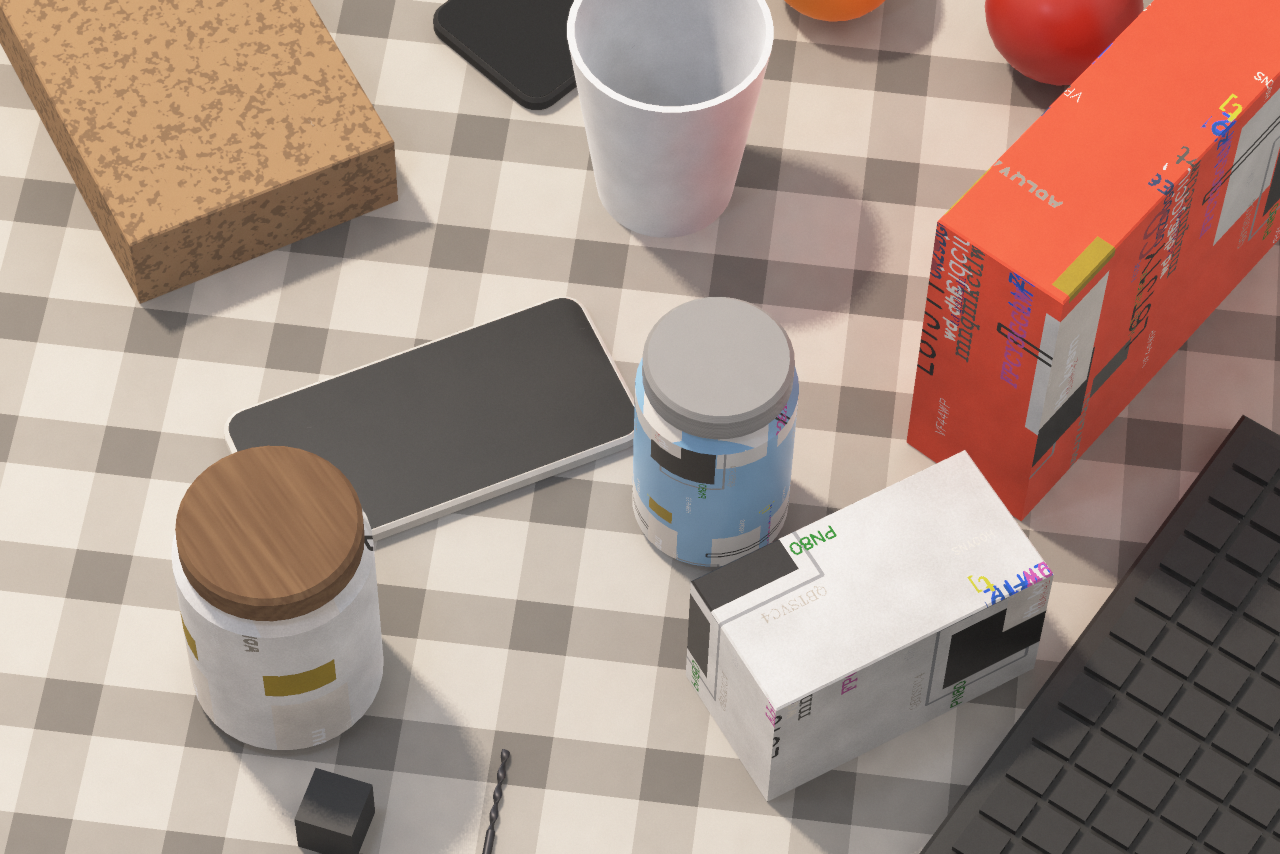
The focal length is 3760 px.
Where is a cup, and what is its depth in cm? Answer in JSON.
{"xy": [668, 65], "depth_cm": 157.9}
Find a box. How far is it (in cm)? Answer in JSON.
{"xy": [866, 624], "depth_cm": 139.6}
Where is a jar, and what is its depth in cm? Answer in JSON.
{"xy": [714, 431], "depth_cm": 140.9}
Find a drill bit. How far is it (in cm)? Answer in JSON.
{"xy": [496, 800], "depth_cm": 143.3}
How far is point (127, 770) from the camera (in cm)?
144.1
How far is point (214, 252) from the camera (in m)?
1.55
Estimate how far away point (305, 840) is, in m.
1.42
